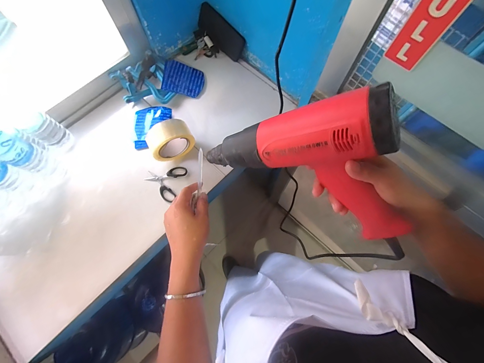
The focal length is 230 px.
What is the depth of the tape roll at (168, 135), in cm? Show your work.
Opposite edges: (150, 150), (190, 130)
Real size ≈ 11.1 cm
Apparent size = √((190 - 150)² + (150 - 130)²) = 45 px
Distance = focal length · real size / apparent size = 230 · 11.1 / 45 = 56.7 cm
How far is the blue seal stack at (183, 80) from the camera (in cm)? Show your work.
Opposite edges: (163, 73), (204, 84)
Real size ≈ 12.6 cm
Apparent size = √((204 - 163)² + (84 - 73)²) = 42 px
Distance = focal length · real size / apparent size = 230 · 12.6 / 42 = 69.0 cm
